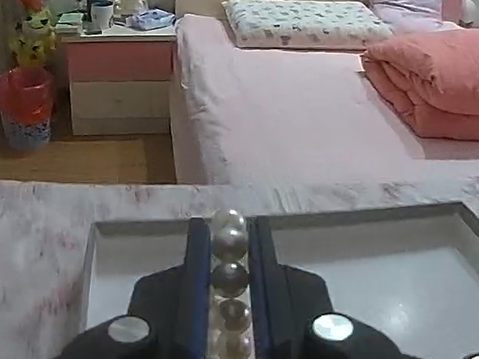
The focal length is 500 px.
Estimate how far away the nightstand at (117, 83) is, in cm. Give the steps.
Real span ≈ 47.0 cm
Edge pixels: (116, 25), (119, 134)
Span in pixels = √((119 − 116)² + (134 − 25)²) = 109 px
Distance = focal length × real span ÷ span in pixels = 500 × 47.0 ÷ 109 = 215.6 cm
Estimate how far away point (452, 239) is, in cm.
40.9
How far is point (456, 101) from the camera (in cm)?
123.0
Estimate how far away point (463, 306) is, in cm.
33.6
